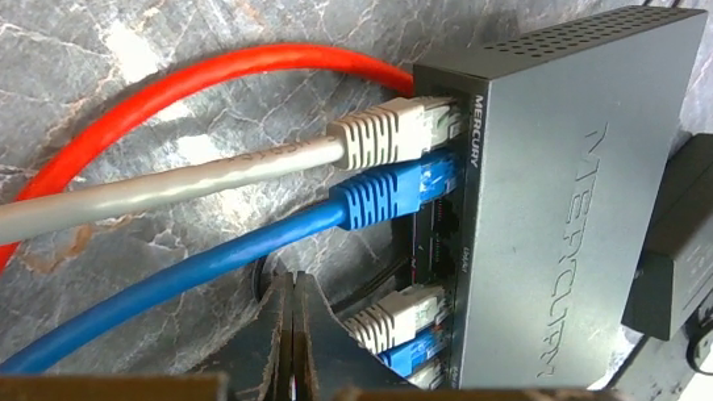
need width of the blue-cabled plug at pixel x=392, y=191
Give it in inches. Just the number.

0.5

camera to the blue-cabled plug at pixel x=392, y=191 distance pls
Give it in inches. Just the number.

5.1

